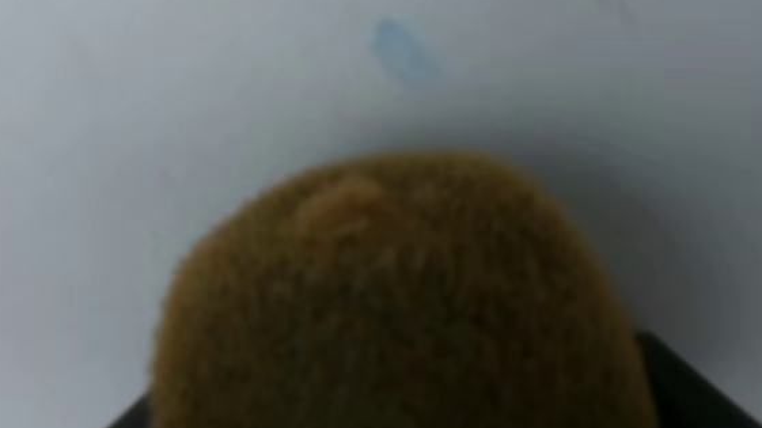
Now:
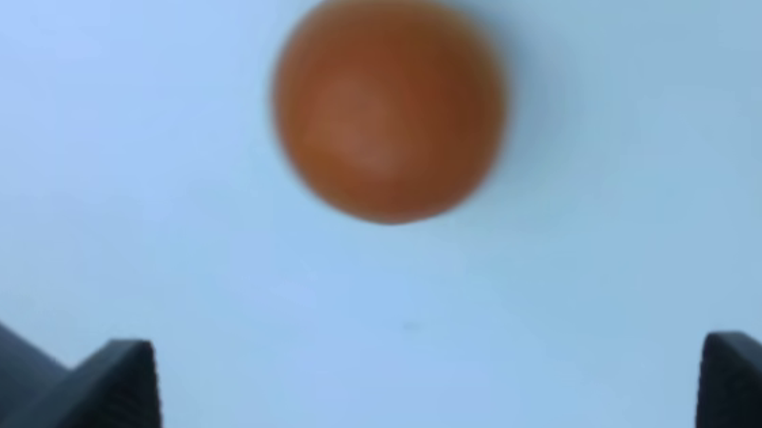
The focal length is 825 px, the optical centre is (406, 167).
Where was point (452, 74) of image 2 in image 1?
out of view
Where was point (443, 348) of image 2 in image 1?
out of view
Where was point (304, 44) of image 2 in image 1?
out of view
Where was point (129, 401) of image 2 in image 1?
on the gripper
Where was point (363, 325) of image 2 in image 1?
out of view
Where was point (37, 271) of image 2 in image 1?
out of view
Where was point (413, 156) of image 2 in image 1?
out of view
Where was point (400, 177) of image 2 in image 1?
out of view
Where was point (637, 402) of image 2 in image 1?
out of view
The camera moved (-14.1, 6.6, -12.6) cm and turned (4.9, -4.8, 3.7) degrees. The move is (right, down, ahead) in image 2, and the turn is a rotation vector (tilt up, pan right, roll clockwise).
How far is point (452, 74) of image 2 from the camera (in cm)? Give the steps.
Same point in image 1: out of view, so can't triangulate
Estimated depth ≈ 21.3 cm
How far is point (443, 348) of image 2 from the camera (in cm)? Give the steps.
Same point in image 1: out of view, so can't triangulate
Estimated depth ≈ 29.0 cm
